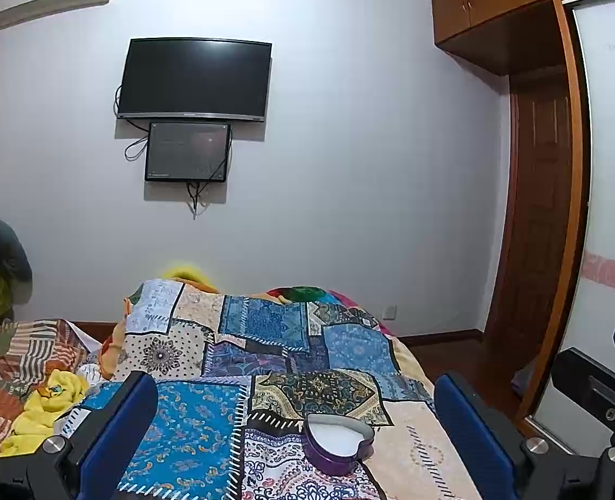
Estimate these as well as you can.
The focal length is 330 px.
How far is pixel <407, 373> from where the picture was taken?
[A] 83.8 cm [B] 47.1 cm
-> A
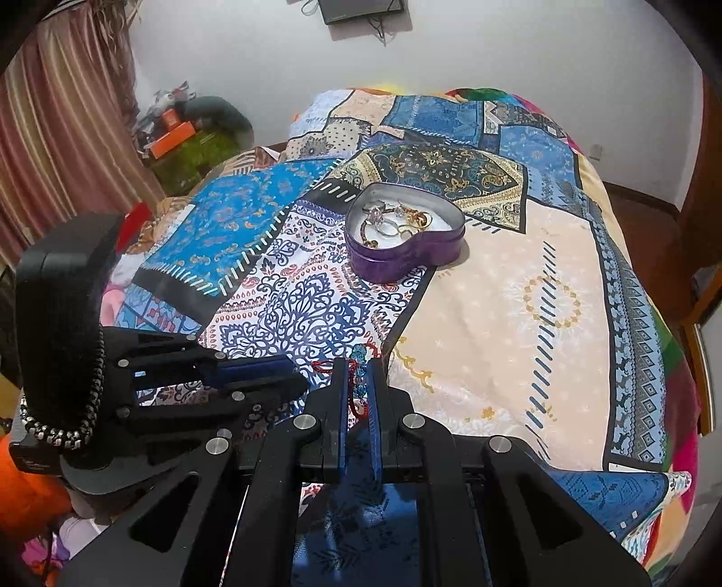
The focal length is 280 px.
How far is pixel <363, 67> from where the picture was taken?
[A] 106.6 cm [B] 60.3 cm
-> A
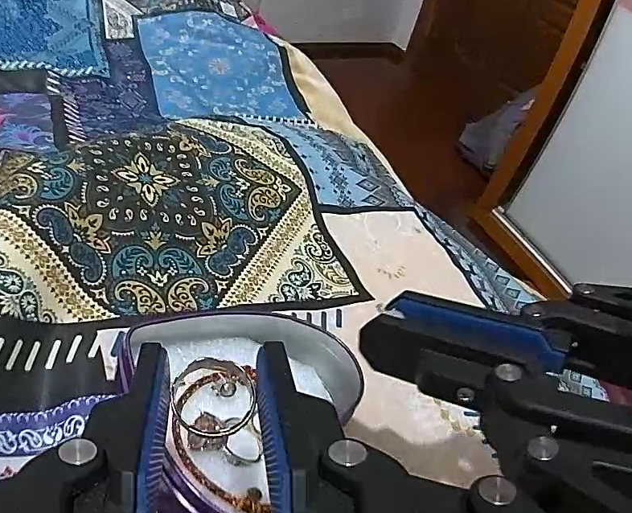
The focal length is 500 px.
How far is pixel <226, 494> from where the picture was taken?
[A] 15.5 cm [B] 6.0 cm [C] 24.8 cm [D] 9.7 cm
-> A
